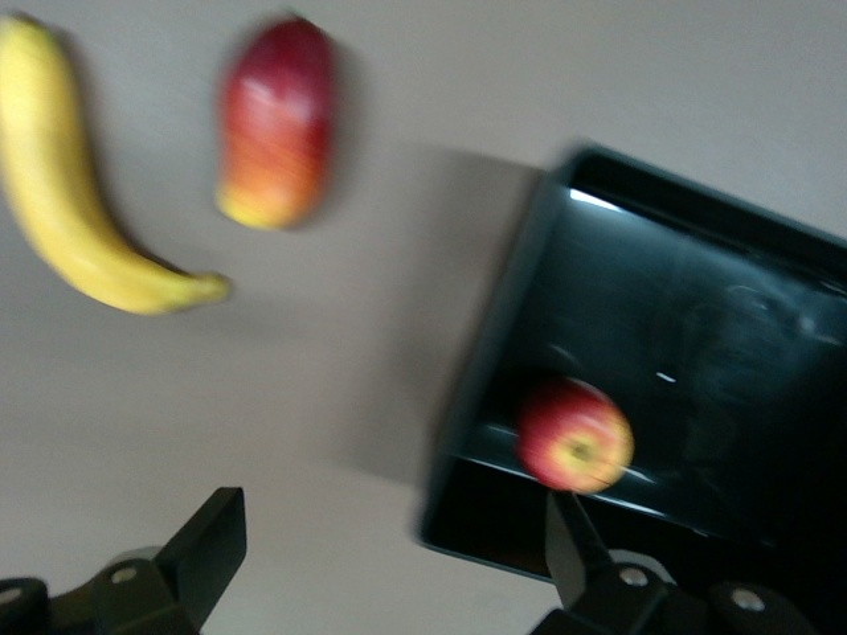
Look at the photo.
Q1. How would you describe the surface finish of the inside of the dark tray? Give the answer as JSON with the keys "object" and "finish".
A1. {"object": "dark tray", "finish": "smooth and shiny"}

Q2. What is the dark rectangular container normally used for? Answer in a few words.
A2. holding or carrying items

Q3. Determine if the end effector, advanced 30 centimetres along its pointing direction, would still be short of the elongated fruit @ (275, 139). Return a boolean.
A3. False

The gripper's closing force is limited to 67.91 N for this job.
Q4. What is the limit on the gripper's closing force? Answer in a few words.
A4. 67.91 N

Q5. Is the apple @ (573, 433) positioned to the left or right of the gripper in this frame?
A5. Right.

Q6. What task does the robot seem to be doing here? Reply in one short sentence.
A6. It seems to be sorting fruit into or out of a dark tray.

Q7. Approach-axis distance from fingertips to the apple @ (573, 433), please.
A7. 16.1 centimetres.

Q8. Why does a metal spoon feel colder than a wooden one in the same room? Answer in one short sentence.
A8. Metal conducts heat away from your hand faster than wood does.

